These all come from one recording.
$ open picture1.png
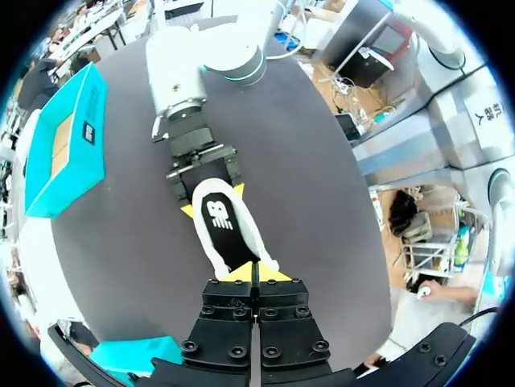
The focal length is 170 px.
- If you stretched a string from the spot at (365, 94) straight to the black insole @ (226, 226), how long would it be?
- About 236.0 centimetres
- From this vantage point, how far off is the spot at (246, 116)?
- About 37.7 centimetres
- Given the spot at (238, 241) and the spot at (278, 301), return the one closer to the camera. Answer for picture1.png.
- The spot at (278, 301)
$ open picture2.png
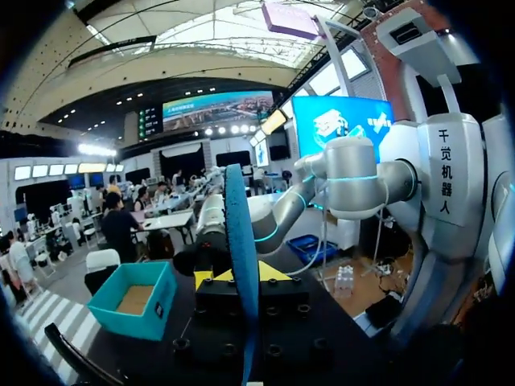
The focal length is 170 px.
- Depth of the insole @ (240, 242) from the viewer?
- About 7.2 centimetres
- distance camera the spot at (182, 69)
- About 376.2 centimetres
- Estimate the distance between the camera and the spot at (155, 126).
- About 526.6 centimetres
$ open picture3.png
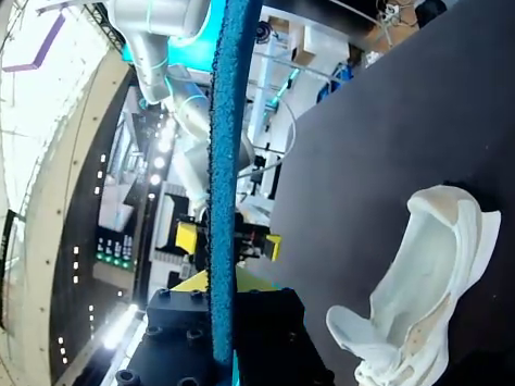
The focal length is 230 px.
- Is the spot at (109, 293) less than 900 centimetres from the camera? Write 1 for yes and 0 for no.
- 1
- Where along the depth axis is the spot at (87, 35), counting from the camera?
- About 303.2 centimetres
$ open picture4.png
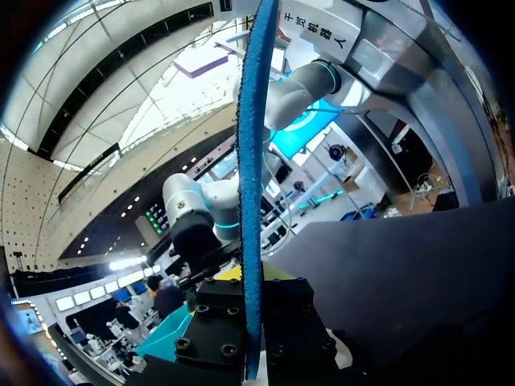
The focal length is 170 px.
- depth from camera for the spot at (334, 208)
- About 334.2 centimetres
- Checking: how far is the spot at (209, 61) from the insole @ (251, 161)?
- About 239.4 centimetres
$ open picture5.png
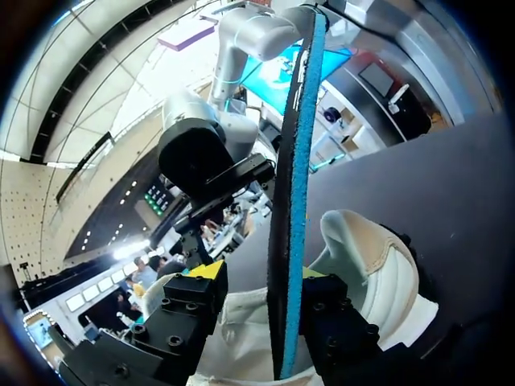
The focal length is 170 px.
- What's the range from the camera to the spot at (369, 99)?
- About 129.2 centimetres
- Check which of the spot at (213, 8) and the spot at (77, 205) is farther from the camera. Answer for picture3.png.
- The spot at (77, 205)
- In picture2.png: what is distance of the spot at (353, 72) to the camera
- About 189.1 centimetres
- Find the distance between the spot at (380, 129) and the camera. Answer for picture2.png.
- About 115.6 centimetres
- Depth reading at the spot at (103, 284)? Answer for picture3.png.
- About 507.9 centimetres
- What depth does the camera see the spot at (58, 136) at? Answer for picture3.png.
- About 368.9 centimetres
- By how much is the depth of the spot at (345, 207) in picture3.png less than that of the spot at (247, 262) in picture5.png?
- 11.1 centimetres
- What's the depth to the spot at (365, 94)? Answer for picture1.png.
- About 155.0 centimetres
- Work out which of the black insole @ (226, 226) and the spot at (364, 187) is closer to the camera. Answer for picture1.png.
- The black insole @ (226, 226)
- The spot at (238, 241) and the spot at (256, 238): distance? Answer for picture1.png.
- About 5.3 centimetres
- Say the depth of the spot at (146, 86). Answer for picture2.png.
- About 387.6 centimetres
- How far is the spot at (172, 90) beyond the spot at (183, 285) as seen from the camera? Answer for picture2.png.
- About 400.3 centimetres
